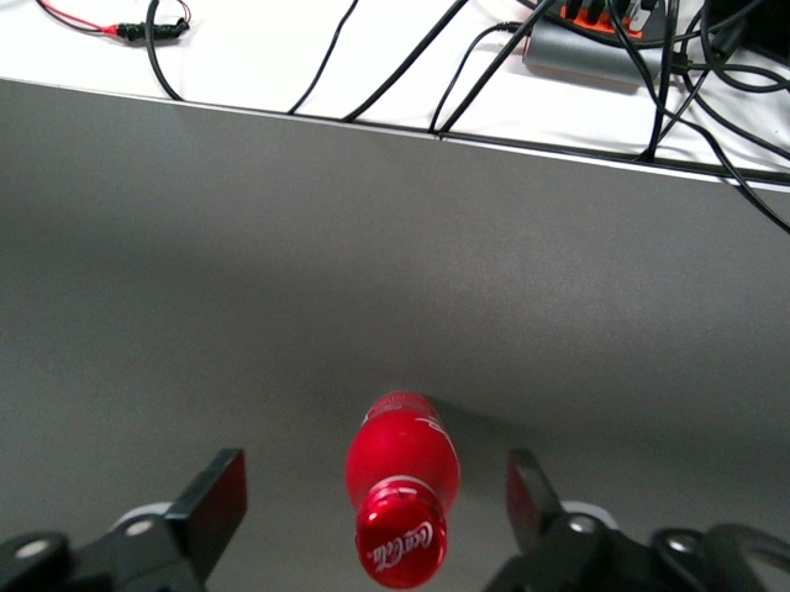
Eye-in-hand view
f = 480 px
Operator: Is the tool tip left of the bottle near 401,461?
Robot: Yes.
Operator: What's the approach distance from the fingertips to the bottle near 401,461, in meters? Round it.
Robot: 0.02
